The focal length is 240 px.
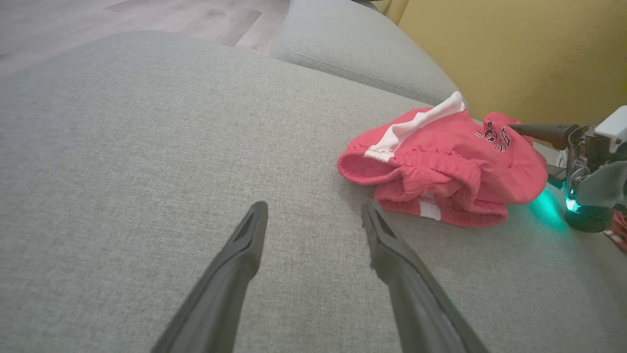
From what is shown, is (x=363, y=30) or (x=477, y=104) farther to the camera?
(x=363, y=30)

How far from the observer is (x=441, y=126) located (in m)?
0.231

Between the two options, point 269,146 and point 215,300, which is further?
point 269,146

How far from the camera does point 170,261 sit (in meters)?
0.135

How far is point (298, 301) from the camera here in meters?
0.141

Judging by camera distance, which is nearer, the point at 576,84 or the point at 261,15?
the point at 576,84

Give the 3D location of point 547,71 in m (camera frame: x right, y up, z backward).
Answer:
(0.540, 0.266, -0.522)

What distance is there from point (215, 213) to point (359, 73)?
1.745 feet

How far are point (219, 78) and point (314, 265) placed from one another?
0.789ft

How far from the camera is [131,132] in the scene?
0.186 meters

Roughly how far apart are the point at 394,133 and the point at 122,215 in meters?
0.213

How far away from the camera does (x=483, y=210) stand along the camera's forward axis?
0.584 feet

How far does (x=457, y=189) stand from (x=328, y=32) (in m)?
0.632

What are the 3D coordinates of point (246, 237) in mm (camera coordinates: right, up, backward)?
(-23, -18, -84)

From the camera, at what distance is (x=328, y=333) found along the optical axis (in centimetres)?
13.6

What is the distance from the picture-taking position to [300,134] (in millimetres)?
236

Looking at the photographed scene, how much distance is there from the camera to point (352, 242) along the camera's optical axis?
17.3 cm

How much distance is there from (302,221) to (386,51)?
2.140ft

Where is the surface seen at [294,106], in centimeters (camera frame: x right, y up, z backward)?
(-2.2, 9.2, -27.1)

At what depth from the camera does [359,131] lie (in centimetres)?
26.8

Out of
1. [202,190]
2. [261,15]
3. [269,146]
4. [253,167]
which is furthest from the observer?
[261,15]

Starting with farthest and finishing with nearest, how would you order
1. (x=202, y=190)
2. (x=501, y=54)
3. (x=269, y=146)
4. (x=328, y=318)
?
1. (x=501, y=54)
2. (x=269, y=146)
3. (x=202, y=190)
4. (x=328, y=318)

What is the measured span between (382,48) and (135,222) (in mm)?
716
